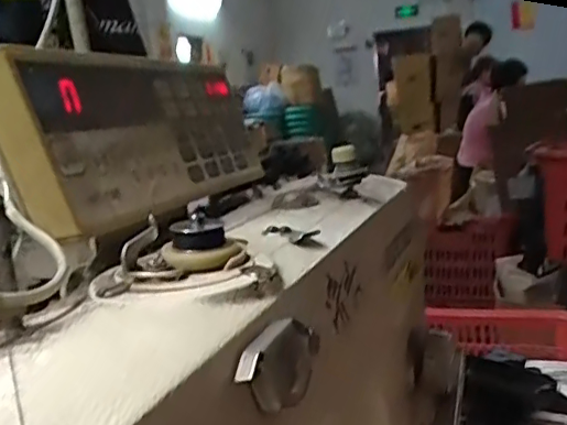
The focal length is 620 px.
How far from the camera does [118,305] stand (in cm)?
20.2

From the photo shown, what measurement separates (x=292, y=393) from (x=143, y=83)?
20.9 centimetres

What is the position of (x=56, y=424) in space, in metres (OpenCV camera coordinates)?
(-0.049, 0.046, 0.135)

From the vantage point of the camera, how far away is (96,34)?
66.3 centimetres

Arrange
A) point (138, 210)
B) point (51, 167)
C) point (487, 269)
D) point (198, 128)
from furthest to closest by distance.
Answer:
point (487, 269) > point (198, 128) > point (138, 210) > point (51, 167)

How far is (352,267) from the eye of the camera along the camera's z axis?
0.30m

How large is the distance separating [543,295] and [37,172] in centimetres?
164.8

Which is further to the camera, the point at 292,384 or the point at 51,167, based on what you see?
the point at 51,167

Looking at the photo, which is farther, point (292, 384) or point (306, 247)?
point (306, 247)

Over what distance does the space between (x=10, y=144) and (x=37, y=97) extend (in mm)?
27

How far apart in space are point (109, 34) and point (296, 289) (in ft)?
1.71

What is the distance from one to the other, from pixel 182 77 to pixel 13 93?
13.4 cm

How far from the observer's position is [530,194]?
210.6cm

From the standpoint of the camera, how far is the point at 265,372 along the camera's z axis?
184 millimetres

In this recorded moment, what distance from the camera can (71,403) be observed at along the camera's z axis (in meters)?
0.14

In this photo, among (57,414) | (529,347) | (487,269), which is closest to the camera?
(57,414)

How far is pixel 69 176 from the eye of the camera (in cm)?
26.8

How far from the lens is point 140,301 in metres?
0.20

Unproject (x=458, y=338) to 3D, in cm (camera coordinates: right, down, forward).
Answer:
(28.8, 20.7, 100.1)

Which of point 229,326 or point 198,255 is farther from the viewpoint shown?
point 198,255

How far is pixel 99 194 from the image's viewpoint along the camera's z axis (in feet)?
0.93

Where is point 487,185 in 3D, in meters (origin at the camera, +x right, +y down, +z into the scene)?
(0.935, -0.124, 2.790)

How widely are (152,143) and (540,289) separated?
1565 mm
